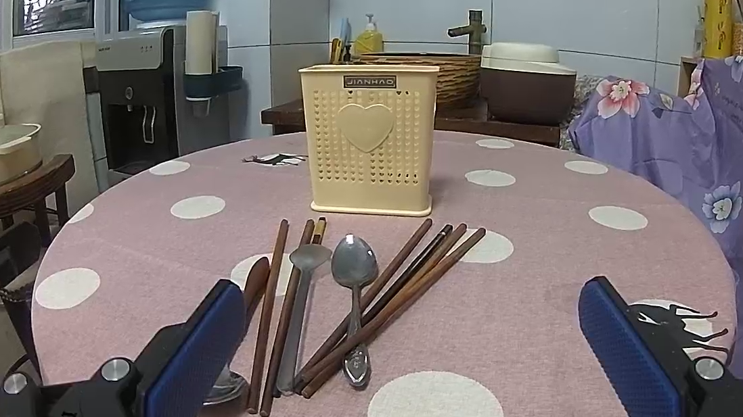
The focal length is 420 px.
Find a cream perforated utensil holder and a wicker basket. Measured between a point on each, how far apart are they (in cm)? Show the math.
Cream perforated utensil holder: at (367, 115), depth ≈ 41.4 cm
Wicker basket: at (457, 82), depth ≈ 106.3 cm
Difference in the image plane ≈ 23.1 cm
Depth difference = 106.3 - 41.4 = 64.9 cm
Distance = √(difference in the image plane² + depth difference²) = √(23.1² + 64.9²) = 68.9 cm
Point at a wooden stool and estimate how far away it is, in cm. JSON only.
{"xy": [55, 174], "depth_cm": 50.4}
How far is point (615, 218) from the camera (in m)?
0.432
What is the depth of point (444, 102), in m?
1.077
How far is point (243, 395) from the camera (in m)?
0.193
